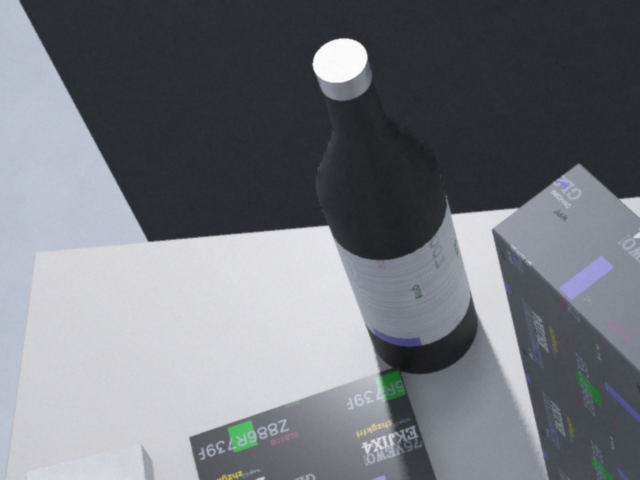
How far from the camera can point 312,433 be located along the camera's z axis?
46.51 inches

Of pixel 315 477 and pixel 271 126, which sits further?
pixel 271 126

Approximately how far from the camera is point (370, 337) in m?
1.201

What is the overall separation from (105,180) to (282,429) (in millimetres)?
1278

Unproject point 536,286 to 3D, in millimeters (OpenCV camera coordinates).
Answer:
(108, 23, 874)

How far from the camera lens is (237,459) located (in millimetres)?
1183

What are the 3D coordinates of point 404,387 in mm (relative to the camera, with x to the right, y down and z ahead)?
(57, 100, 1187)

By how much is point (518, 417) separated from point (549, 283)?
32.8 cm

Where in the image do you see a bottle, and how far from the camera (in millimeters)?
(391, 223), 1044 millimeters

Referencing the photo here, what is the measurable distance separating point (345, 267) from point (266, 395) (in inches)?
5.62

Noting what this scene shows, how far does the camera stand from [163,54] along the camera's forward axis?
1.421 metres

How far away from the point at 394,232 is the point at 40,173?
146.7 cm

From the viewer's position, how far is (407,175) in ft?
3.395

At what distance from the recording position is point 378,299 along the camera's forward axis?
1.121m

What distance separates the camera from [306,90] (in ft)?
4.780

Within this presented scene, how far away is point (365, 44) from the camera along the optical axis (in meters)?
1.404

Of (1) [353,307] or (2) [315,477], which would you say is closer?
(2) [315,477]

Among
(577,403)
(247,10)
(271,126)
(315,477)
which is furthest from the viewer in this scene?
(271,126)
